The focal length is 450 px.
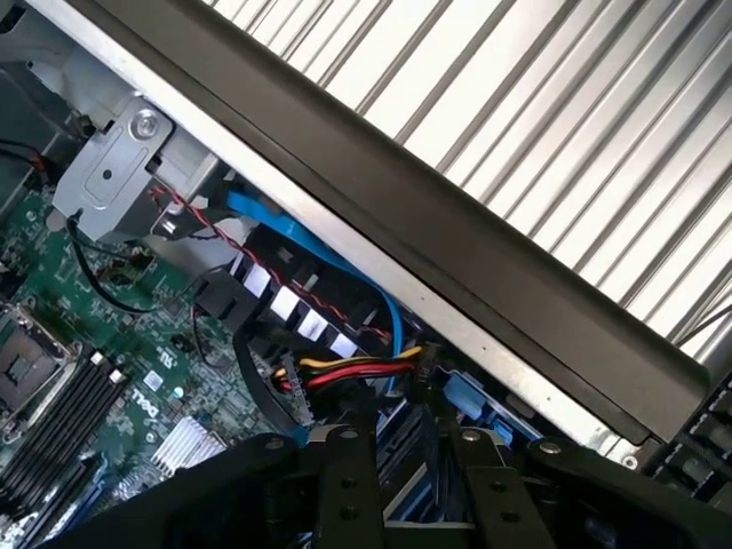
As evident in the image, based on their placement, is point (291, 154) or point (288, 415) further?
point (291, 154)

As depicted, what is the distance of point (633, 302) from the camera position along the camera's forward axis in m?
0.325

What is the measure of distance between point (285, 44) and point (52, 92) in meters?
0.179

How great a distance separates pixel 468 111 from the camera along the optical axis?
349 mm

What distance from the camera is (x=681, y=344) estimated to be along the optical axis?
0.314 m

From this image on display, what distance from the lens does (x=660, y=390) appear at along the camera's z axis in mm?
152

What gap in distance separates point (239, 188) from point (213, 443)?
0.209 m

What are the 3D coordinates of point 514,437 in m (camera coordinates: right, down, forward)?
(0.063, 0.068, 0.191)

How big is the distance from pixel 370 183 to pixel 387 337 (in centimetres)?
9.2

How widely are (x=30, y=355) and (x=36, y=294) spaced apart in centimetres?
4.9

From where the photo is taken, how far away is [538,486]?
95mm

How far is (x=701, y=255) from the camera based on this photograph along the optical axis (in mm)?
320

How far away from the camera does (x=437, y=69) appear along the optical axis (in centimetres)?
35.4

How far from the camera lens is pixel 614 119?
1.095 ft

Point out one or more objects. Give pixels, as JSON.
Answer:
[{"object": "blue cable", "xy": [287, 231]}]

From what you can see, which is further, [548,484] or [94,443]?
[94,443]

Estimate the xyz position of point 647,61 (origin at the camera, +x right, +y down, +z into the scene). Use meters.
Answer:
(0.212, -0.164, 0.334)

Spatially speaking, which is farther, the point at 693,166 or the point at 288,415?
the point at 693,166
